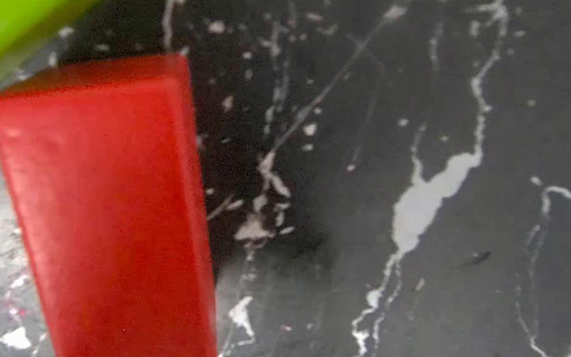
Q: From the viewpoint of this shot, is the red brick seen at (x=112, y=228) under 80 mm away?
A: yes
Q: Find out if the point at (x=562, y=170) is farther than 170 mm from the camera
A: no
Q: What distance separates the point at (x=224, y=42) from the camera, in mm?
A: 84
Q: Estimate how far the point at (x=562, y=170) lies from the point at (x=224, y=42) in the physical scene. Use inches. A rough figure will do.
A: 3
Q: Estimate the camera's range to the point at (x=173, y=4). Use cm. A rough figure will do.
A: 8
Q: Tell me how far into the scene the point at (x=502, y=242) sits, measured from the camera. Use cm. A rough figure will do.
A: 12
